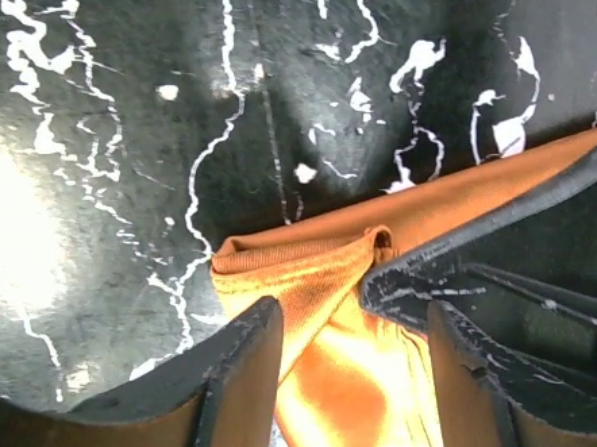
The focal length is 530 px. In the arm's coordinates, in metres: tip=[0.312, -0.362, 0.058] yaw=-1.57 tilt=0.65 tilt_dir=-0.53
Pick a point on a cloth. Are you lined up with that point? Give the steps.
Cloth: pixel (355, 396)
Going straight down, the gripper lands at: (336, 287)
Error right in the picture ≈ 0.011 m
Error up in the picture ≈ -0.051 m
Picture right, in the arm's axes = (cos(yaw), sin(yaw)) = (cos(-1.57), sin(-1.57)) = (0.001, -1.000)
Picture up, in the arm's axes = (-sin(yaw), cos(yaw)) = (1.000, 0.001)
Move = error right × picture right + error up × picture up = 0.011 × (0.001, -1.000) + (-0.051) × (1.000, 0.001) = (-0.051, -0.011) m
Goal = tip + move = (0.312, -0.362) + (-0.051, -0.011) = (0.261, -0.373) m
Distance to move = √((-0.051)² + (-0.011)²) = 0.052 m
Lined up (within 0.02 m)? 0.052 ≥ 0.02, so no
